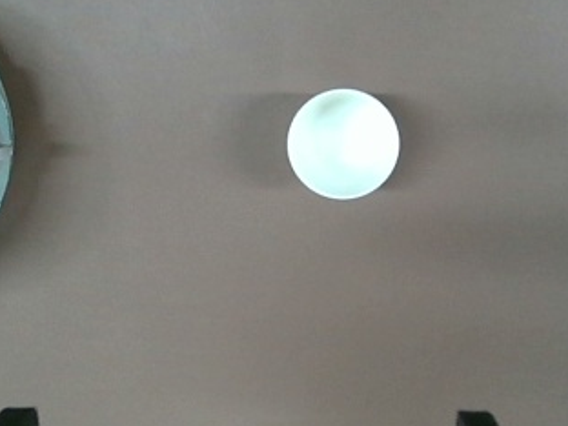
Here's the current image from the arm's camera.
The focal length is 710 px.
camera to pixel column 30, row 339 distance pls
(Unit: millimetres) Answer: ~626 mm
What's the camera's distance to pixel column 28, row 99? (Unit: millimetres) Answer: ~575 mm
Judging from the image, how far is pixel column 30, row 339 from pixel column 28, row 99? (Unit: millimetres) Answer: ~211 mm
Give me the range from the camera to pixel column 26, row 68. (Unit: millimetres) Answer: ~569 mm
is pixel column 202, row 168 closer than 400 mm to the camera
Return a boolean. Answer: False
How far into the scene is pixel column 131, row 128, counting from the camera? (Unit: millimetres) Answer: ~576 mm
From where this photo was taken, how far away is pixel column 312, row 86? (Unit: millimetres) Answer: ~559 mm
